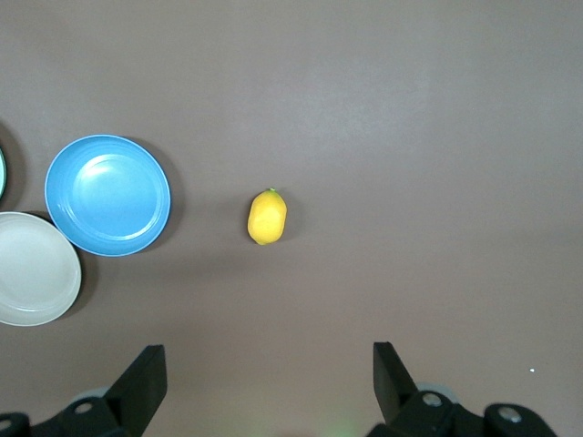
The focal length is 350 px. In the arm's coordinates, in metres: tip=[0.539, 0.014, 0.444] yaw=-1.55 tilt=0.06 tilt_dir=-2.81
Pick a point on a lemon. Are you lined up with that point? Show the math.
Lemon: pixel (267, 217)
Where the gripper would land: (279, 216)
Error right in the image ≈ -0.017 m
Error up in the image ≈ -0.001 m
Image right, in the arm's axes = (cos(yaw), sin(yaw)) = (cos(-1.55), sin(-1.55)) = (0.021, -1.000)
Image up, in the arm's axes = (-sin(yaw), cos(yaw)) = (1.000, 0.021)
Move = error right * image right + error up * image up = -0.017 * (0.021, -1.000) + (-0.001) * (1.000, 0.021) = (-0.001, 0.017) m
Goal = tip + move = (0.539, 0.014) + (-0.001, 0.017) = (0.538, 0.031) m
Length of the move = sqrt((-0.001)^2 + 0.017^2) = 0.017 m
Lined up (within 0.02 m)? 0.017 < 0.02, so yes
